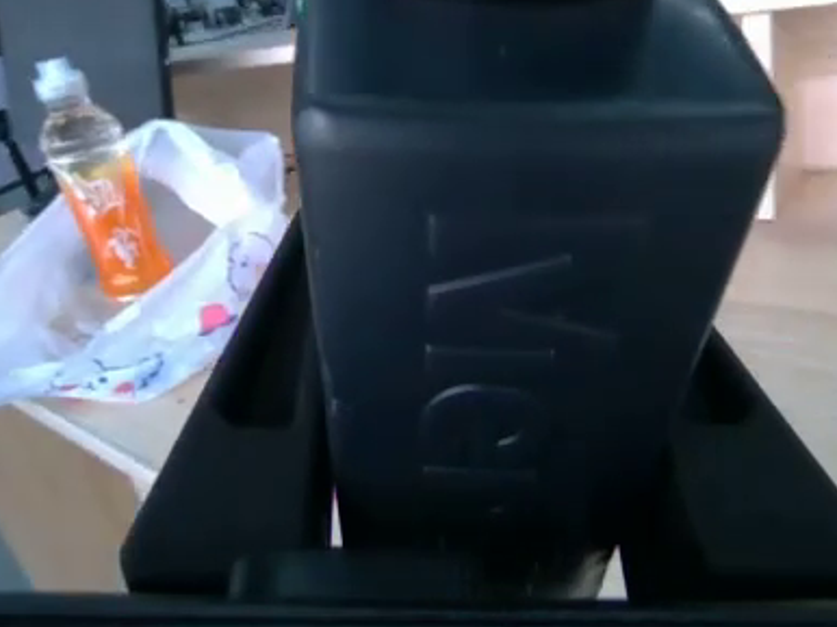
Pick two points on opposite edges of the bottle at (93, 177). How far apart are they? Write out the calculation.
True span ≈ 6.4 cm
Opposite edges: (62, 191), (133, 160)
Span in pixels = √((133 − 62)² + (191 − 160)²) = 77 px
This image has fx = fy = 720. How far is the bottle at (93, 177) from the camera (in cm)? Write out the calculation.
Distance from the camera = focal length × true span / span in pixels = 720 × 6.4 / 77 = 59.8 cm
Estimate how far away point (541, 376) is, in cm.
6.5
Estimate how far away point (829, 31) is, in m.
0.532
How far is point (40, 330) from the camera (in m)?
0.632
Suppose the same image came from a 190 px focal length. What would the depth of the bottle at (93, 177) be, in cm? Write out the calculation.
Distance from the camera = focal length × true span / span in pixels = 190 × 6.4 / 77 = 15.8 cm
